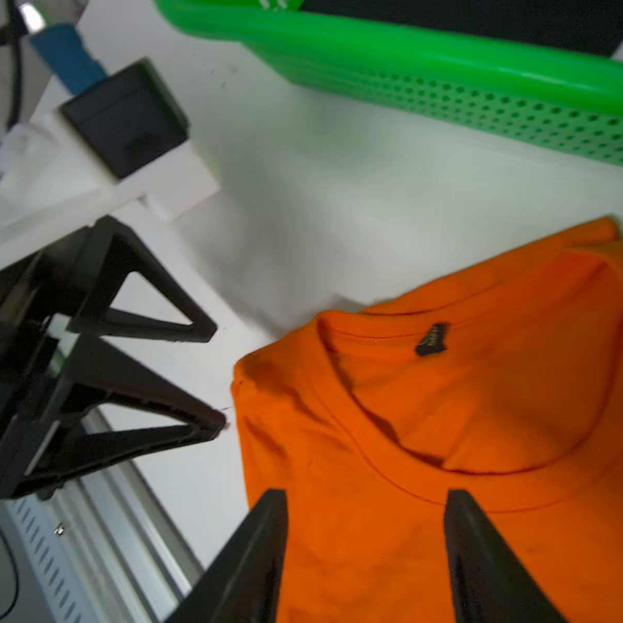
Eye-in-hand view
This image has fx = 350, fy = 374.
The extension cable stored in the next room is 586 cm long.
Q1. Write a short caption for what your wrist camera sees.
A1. Two robot grippers near a garment on a white table

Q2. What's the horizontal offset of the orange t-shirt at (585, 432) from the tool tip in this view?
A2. 104 mm to the right

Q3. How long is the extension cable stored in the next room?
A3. 586 cm

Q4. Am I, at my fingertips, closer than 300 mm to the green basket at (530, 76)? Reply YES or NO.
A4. YES

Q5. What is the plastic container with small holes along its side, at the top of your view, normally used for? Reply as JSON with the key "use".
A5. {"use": "holding, storing or carrying items such as laundry"}

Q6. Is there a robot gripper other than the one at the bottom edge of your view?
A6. Yes, another black gripper is visible on the left side.

